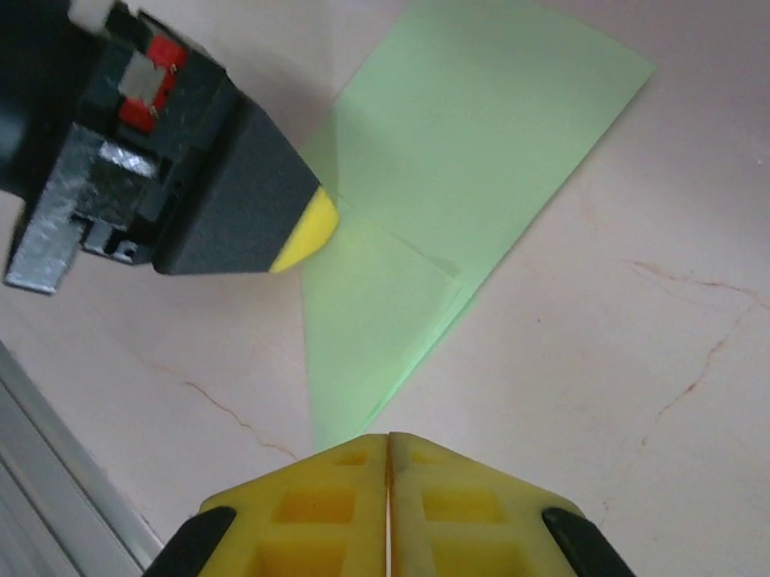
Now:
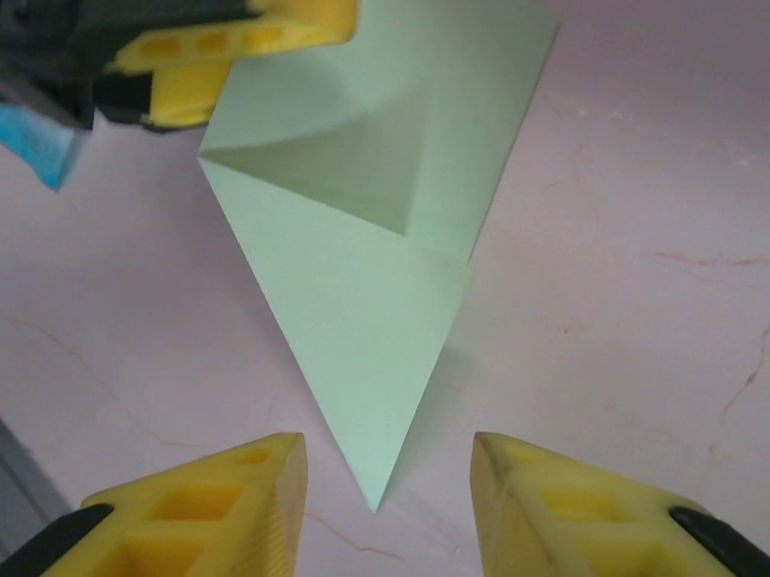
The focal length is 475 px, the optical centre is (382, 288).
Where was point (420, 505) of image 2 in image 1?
hidden
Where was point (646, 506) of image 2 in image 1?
on the gripper
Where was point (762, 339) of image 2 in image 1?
[708, 355]
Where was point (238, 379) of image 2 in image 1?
[222, 318]
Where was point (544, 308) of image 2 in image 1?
[522, 296]
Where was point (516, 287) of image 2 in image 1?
[499, 273]
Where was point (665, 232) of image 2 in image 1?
[647, 243]
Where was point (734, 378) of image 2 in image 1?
[677, 385]
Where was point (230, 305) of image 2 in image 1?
hidden
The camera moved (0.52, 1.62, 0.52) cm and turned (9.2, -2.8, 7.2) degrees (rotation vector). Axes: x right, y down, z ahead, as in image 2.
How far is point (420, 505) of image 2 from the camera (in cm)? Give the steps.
In image 1: hidden, so can't triangulate
Depth ≈ 16.3 cm
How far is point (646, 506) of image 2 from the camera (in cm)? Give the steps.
In image 1: it moves with the camera, so can't triangulate
Depth ≈ 6.4 cm
